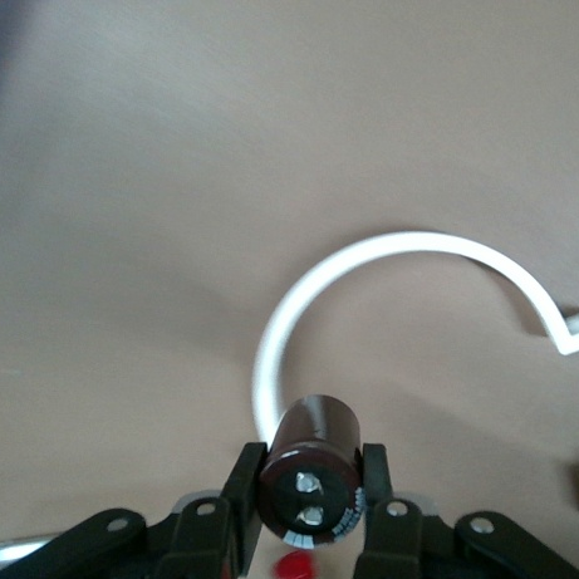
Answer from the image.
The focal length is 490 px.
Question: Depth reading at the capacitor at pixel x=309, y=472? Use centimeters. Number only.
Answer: 13.5

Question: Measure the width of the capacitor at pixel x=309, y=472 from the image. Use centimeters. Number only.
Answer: 2.9

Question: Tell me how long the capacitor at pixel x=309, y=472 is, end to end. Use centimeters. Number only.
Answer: 4.7

